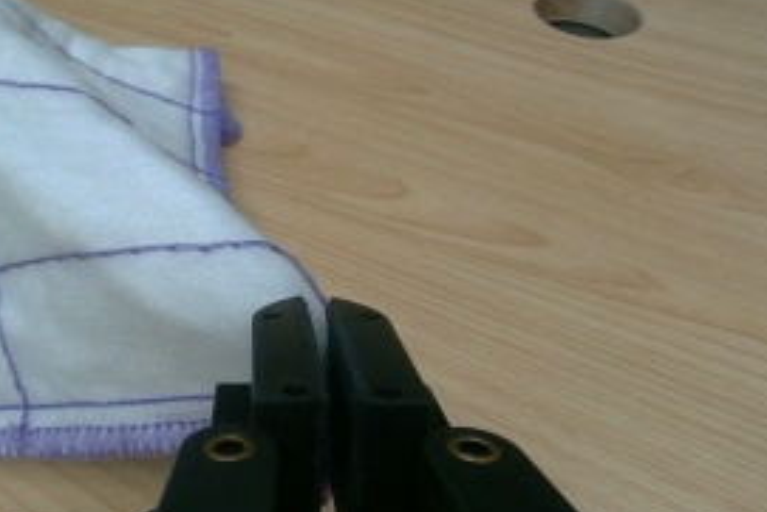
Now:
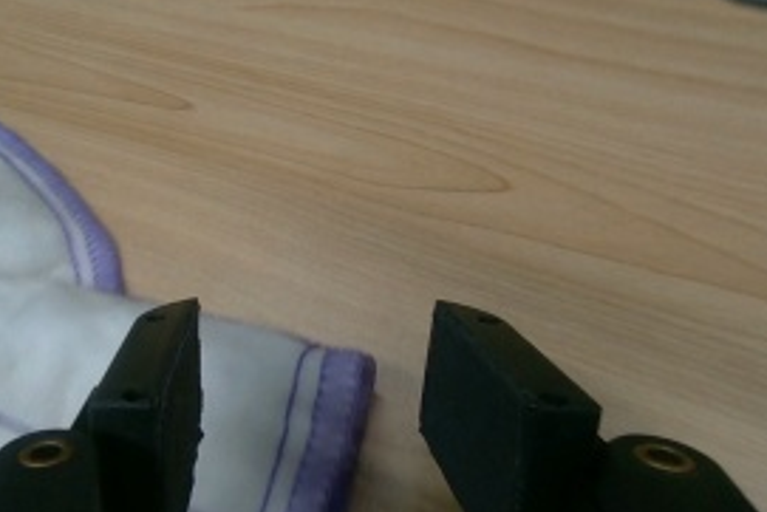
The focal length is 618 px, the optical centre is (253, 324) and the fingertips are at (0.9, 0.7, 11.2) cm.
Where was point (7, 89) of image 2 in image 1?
[93, 10]
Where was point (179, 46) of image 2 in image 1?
[221, 3]
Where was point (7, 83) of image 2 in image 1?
[93, 7]
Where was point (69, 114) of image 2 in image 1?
[142, 28]
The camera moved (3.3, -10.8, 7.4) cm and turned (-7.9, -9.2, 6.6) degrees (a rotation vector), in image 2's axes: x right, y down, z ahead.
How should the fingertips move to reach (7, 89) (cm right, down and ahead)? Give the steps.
In image 1: (93, 10)
Lens distortion: small
Without the rotation = (93, 10) rotated by (7.9, 9.2, -6.6) degrees = (146, -76)
Parallax in y = -76 - 89 = -165 px
Pixels from centre = -76 - 324 = -400 px
Depth = (focal length · move down - pixels from centre · move ahead) / parallax = (618 · (-10.8) - (-400) · 7.4) / (-165) = (-6674.4 - (-2960)) / (-165) = -3714.4 / (-165) = 22.5 cm
Right of the camera ≈ -9.1 cm
Down from the camera ≈ -8.7 cm
Offset = (right, down, depth) - fingertips = (-9.1, -8.7, 22.5) - (0.9, 0.7, 11.2) = (-10.0, -9.4, 11.3) cm
Would the fingertips close on that exact spot? no
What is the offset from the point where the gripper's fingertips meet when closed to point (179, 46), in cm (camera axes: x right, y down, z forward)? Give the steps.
In image 1: (221, 3)
Lens distortion: small
Without the rotation = (221, 3) rotated by (7.9, 9.2, -6.6) degrees = (277, -114)
Parallax in y = -114 - 46 = -160 px
Pixels from centre = -114 - 324 = -438 px
Depth = (focal length · move down - pixels from centre · move ahead) / parallax = (618 · (-10.8) - (-438) · 7.4) / (-160) = (-6674.4 - (-3241.2)) / (-160) = -3433.2 / (-160) = 21.5 cm
Right of the camera = (x - centre x) · depth / focal length = (179 - 253) · 21.5 / 618 = -2.6 cm
Down from the camera = (y - centre y) · depth / focal length = (46 - 324) · 21.5 / 618 = -9.7 cm
Offset = (right, down, depth) - fingertips = (-2.6, -9.7, 21.5) - (0.9, 0.7, 11.2) = (-3.5, -10.4, 10.3) cm
Would the fingertips close on that exact spot? no
